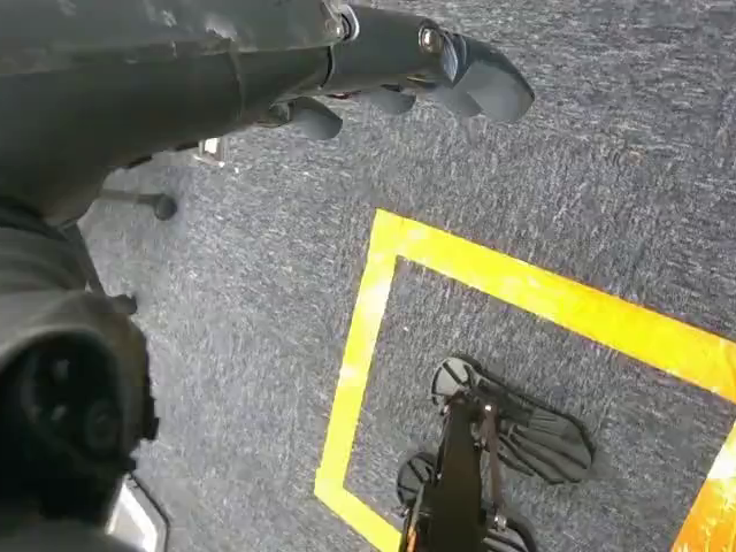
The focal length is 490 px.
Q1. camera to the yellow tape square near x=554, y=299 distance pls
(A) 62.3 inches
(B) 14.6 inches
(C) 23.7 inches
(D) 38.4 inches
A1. C

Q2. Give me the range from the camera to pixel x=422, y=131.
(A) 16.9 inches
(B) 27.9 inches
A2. B

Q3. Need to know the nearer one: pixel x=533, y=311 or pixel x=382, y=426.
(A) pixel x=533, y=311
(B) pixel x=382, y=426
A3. A

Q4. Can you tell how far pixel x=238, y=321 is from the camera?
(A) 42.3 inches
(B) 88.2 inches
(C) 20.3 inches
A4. A

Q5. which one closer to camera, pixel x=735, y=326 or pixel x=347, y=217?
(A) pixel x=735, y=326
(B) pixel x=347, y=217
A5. A

